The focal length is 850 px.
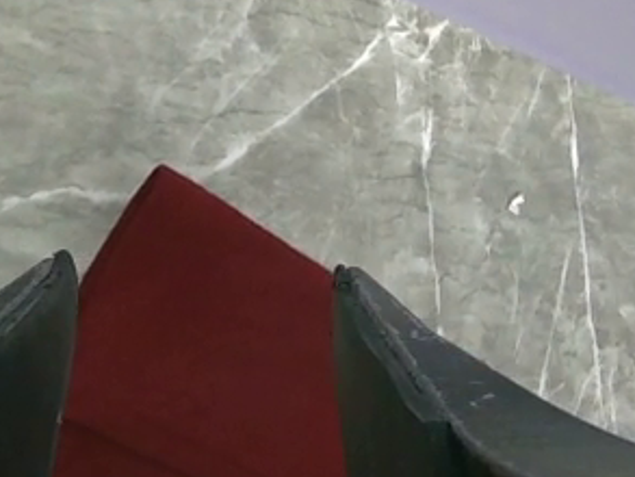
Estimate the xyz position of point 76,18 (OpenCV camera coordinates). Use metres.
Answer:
(-0.102, -0.093, 0.348)

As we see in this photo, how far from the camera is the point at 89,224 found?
33.1 centimetres

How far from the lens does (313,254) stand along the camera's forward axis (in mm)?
379

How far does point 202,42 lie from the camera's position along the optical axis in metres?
0.377

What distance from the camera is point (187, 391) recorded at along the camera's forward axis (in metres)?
0.330

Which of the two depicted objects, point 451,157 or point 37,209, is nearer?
point 37,209

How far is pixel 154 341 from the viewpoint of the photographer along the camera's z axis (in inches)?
12.92

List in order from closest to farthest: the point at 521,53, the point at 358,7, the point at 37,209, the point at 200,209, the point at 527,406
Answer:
the point at 527,406 < the point at 37,209 < the point at 200,209 < the point at 358,7 < the point at 521,53

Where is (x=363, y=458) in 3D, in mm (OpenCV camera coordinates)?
(6, 30, 119)

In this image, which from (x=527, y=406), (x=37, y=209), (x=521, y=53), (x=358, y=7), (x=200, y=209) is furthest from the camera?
(x=521, y=53)

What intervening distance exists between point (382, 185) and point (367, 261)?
0.039 m

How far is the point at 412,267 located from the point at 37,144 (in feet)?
0.593

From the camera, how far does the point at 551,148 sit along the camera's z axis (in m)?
0.471

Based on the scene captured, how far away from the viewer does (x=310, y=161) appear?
39.0cm

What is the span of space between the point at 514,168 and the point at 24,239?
257mm

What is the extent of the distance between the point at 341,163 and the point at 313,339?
0.087 metres

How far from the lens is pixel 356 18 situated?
0.424 metres

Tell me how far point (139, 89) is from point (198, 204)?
0.189 feet

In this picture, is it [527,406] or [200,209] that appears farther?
[200,209]

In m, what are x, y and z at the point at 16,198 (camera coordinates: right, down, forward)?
(-0.116, -0.015, 0.318)

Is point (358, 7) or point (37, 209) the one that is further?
point (358, 7)

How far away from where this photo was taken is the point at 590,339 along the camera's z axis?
0.451 m
